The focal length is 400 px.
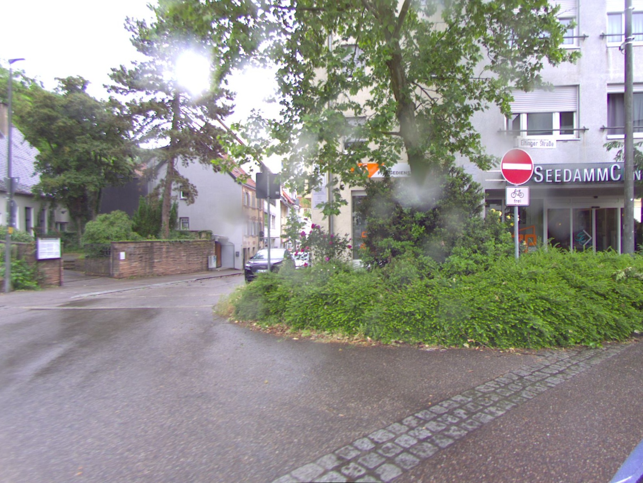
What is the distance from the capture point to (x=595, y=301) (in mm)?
5751

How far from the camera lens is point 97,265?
22.1m

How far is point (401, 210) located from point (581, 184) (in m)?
7.38

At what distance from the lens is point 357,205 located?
819 centimetres

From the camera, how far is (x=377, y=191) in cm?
773

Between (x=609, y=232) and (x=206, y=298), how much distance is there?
1621cm

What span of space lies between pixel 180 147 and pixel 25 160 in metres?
15.9

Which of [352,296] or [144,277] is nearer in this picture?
[352,296]

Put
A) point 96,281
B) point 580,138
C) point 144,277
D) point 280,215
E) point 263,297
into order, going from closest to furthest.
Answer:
point 263,297 → point 580,138 → point 96,281 → point 144,277 → point 280,215

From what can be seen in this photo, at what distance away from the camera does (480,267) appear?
257 inches

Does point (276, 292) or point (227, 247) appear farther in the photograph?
point (227, 247)

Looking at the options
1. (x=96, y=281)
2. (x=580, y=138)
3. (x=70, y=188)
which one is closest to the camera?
(x=580, y=138)

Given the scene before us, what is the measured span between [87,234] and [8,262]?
24.7 feet

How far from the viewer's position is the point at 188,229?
30.7 m

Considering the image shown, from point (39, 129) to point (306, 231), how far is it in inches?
1049

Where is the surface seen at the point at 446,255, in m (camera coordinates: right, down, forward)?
(2.22, 0.25, 6.95)

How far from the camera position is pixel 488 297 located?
18.6 feet

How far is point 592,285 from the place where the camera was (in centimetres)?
577

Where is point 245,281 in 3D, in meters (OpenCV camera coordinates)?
(-1.86, 0.94, 9.95)

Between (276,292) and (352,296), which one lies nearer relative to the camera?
(352,296)

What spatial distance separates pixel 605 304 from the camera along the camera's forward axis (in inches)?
222

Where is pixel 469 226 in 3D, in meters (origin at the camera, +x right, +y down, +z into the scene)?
(2.71, -0.26, 7.16)

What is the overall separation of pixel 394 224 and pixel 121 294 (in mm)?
10873
